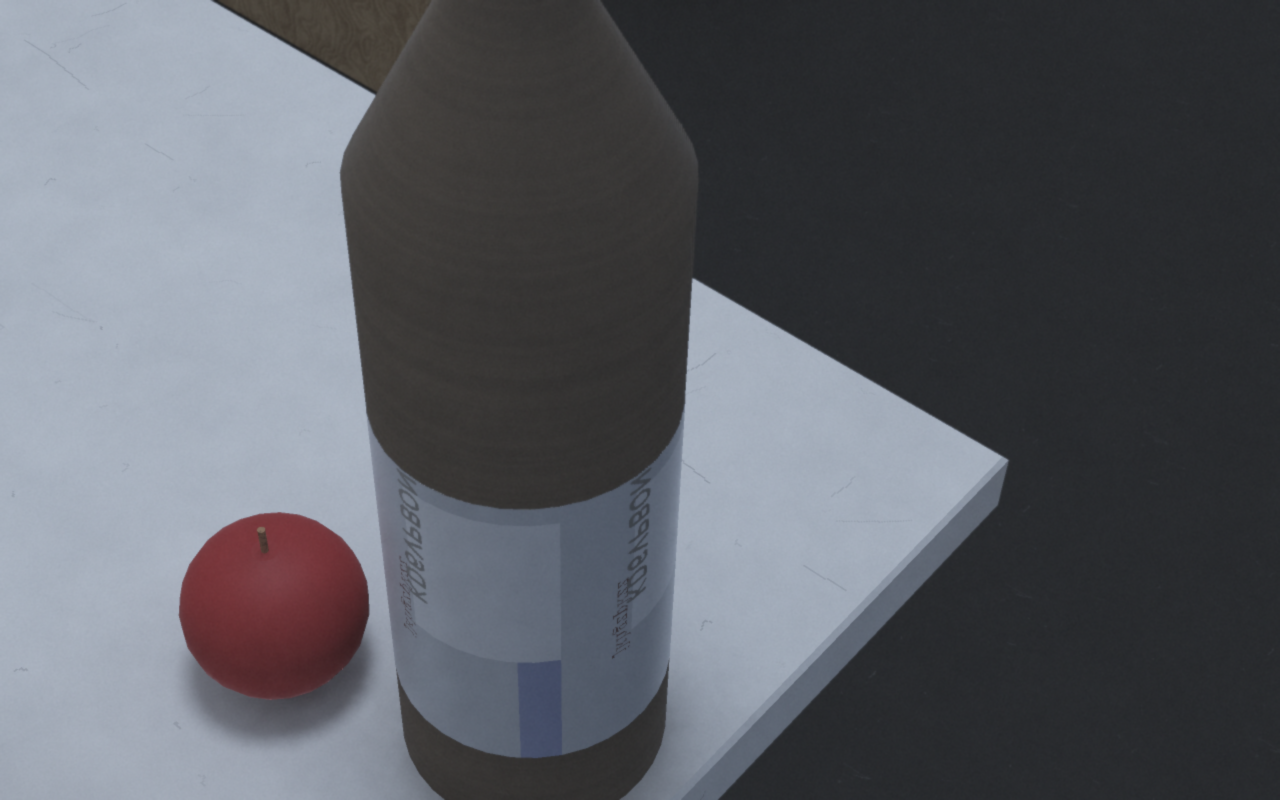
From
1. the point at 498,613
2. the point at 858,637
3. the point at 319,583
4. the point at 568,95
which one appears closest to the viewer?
the point at 568,95

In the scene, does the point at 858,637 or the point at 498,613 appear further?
the point at 858,637

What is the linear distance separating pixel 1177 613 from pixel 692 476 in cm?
96.9

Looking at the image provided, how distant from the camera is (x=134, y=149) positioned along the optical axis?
83.2cm

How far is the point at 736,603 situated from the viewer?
66.4 centimetres

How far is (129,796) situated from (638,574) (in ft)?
0.64

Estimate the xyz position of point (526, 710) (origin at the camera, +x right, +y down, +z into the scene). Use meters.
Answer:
(-0.033, 0.091, 0.553)

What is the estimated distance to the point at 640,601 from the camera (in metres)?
0.54

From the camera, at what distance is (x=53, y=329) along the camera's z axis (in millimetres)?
751

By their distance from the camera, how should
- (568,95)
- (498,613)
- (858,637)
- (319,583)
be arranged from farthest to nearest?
1. (858,637)
2. (319,583)
3. (498,613)
4. (568,95)

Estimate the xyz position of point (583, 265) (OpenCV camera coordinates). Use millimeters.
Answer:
(-13, -31, 434)

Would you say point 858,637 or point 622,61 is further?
point 858,637

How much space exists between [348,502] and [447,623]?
171mm

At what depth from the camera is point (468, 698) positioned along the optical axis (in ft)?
1.82

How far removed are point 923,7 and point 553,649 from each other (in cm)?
175.2

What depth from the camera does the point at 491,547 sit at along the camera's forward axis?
1.640ft

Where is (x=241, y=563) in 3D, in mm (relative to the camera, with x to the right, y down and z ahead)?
(-127, 52, 599)

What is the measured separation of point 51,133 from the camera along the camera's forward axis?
0.84 metres

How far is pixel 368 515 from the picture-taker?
0.69m

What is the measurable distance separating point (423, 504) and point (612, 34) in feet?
0.46

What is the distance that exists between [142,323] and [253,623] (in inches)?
8.14

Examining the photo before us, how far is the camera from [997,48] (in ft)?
6.94

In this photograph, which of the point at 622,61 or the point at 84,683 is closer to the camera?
the point at 622,61
